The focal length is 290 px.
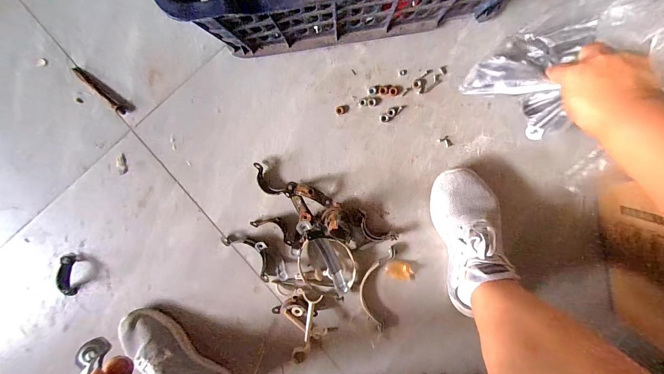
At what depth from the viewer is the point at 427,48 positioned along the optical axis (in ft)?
1.491

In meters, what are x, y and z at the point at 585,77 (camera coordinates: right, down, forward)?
(0.267, -0.116, 0.304)

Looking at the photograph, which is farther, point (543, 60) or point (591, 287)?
point (591, 287)

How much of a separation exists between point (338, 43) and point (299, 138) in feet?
0.539

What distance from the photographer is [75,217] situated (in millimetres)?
508

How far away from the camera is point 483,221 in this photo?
43.5cm

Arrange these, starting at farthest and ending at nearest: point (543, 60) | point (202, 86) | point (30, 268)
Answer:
point (30, 268) → point (202, 86) → point (543, 60)

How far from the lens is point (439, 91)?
18.39 inches

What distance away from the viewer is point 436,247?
516 millimetres

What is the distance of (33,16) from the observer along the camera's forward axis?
1.729 ft

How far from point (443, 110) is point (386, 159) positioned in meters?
0.121

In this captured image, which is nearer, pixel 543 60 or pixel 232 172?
pixel 543 60

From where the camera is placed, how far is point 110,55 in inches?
19.80

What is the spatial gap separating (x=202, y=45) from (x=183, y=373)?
55.0cm

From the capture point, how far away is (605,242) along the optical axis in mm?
492

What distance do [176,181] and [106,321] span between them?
0.313 m

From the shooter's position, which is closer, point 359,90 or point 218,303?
point 359,90

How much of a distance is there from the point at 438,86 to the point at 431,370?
0.512 m

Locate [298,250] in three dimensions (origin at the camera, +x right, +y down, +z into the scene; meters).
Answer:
(-0.058, 0.110, 0.502)

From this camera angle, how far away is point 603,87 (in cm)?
28.9

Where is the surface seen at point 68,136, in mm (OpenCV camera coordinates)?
(-494, -95, 543)

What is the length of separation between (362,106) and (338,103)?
0.039 meters

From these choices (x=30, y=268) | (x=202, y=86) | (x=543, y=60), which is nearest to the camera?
(x=543, y=60)
